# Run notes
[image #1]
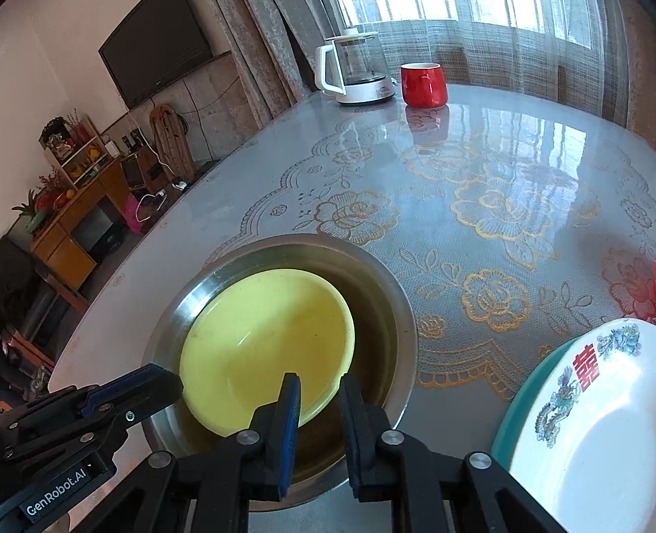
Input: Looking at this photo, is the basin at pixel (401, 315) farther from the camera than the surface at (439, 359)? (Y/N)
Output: N
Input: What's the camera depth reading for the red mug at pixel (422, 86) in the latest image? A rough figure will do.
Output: 45cm
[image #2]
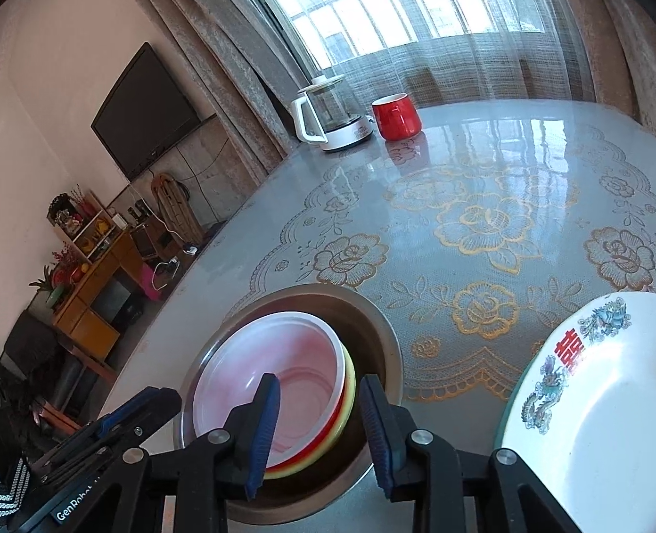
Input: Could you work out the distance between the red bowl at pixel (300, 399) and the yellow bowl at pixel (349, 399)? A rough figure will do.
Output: 8cm
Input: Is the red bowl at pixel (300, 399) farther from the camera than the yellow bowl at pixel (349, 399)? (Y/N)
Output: Y
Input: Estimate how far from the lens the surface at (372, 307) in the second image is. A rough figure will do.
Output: 18cm
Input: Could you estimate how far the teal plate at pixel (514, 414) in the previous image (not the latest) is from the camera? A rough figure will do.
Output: 12cm
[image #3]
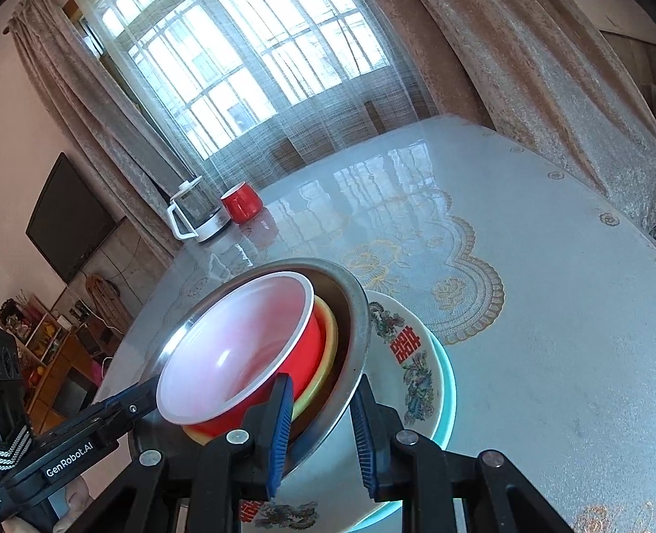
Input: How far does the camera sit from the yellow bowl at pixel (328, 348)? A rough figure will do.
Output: 13cm
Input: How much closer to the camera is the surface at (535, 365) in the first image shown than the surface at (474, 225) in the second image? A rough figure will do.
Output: 13cm
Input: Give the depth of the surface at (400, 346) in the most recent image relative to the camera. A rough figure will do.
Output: 18cm
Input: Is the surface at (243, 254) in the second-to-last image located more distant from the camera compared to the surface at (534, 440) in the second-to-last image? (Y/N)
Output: Y
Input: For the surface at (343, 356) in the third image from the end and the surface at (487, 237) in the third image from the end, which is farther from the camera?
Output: the surface at (487, 237) in the third image from the end
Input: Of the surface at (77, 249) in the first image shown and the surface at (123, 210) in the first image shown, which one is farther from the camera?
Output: the surface at (123, 210) in the first image shown
